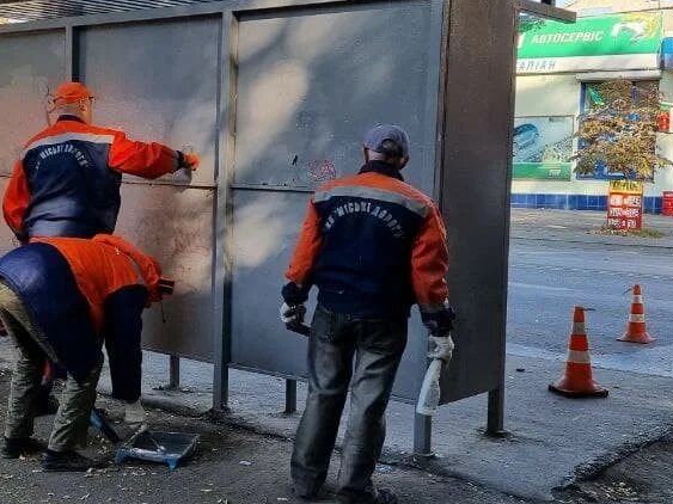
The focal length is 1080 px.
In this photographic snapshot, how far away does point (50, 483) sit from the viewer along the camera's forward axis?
5077mm

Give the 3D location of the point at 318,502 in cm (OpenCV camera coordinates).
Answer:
(-9, 114, 499)

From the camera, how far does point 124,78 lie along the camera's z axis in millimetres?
6873

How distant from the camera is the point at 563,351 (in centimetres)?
953

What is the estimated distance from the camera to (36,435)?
5.92 meters

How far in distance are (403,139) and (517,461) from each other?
193 centimetres

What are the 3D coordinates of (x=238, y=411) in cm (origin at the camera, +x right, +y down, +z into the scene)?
(-61, 98, 665)

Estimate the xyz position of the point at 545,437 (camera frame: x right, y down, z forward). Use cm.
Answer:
(116, 104, 632)

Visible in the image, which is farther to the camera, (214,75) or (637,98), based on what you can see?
(637,98)

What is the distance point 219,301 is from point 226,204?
575 mm

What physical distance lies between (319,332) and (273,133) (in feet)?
5.48

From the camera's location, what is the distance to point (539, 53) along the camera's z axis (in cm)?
3217

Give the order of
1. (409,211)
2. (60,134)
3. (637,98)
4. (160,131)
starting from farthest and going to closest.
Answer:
(637,98)
(160,131)
(60,134)
(409,211)

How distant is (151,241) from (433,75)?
7.46 feet

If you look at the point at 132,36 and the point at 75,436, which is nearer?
the point at 75,436

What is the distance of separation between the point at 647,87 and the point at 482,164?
23.9m

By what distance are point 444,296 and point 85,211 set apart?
6.71 ft

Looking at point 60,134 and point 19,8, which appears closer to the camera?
point 60,134

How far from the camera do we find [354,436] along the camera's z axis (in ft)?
15.8

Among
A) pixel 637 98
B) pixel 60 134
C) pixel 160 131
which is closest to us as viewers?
pixel 60 134

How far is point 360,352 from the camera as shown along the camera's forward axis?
4878 millimetres

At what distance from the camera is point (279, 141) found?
6.19 meters

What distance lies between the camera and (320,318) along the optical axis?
16.2 ft
